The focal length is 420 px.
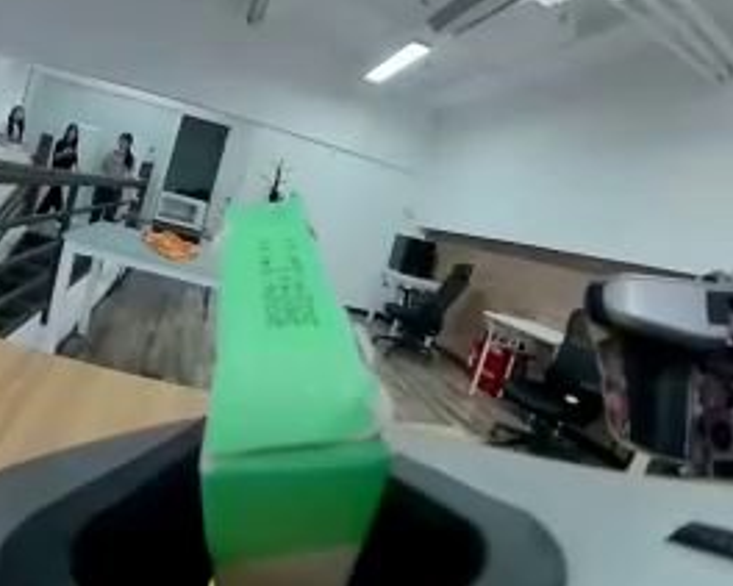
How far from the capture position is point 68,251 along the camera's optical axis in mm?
1511

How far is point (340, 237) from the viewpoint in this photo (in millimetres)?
5431

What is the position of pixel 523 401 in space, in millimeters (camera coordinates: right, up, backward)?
(1008, -700, -2758)

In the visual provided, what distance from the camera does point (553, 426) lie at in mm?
3206

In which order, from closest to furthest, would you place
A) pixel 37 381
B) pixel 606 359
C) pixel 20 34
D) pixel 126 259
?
pixel 606 359, pixel 37 381, pixel 126 259, pixel 20 34

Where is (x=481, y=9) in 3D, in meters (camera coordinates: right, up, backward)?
(0.879, 1.863, -2.499)

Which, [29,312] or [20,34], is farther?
[20,34]

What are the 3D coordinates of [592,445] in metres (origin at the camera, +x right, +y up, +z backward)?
(1.753, -1.193, -3.204)

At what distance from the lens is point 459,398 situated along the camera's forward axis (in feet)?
12.073

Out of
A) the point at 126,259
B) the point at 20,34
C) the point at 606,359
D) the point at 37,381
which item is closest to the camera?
the point at 606,359

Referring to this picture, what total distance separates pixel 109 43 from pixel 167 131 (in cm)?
137.2

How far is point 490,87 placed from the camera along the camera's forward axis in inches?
182.52

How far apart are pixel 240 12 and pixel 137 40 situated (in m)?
1.329

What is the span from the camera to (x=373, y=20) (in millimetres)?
3950

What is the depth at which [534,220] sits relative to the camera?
3.980 metres

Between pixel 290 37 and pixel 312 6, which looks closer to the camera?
pixel 312 6

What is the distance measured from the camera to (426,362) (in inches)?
176.45

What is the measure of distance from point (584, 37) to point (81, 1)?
531.6cm

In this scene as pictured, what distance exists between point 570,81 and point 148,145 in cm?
491.1

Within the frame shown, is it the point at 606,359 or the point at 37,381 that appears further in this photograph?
the point at 37,381

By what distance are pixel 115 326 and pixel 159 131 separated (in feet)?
10.685

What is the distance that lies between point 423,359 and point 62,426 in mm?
4262

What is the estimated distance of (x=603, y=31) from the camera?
9.139ft
